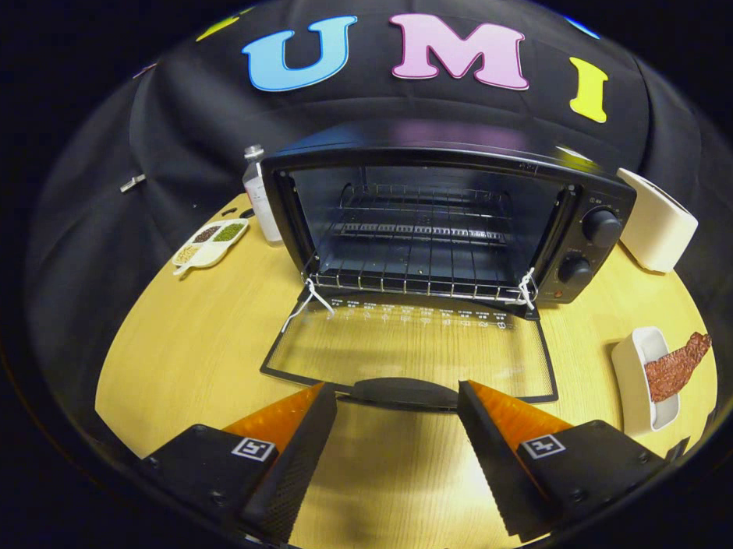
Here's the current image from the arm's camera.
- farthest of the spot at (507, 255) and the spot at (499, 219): the spot at (499, 219)
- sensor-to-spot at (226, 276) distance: 37.3 centimetres
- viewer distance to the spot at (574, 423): 13.4 centimetres
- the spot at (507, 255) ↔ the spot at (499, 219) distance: 8.0 centimetres
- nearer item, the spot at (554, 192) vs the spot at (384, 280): the spot at (554, 192)
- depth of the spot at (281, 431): 8.6 centimetres
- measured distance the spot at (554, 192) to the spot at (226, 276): 44.6 centimetres
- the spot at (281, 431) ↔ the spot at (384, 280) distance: 19.6 centimetres
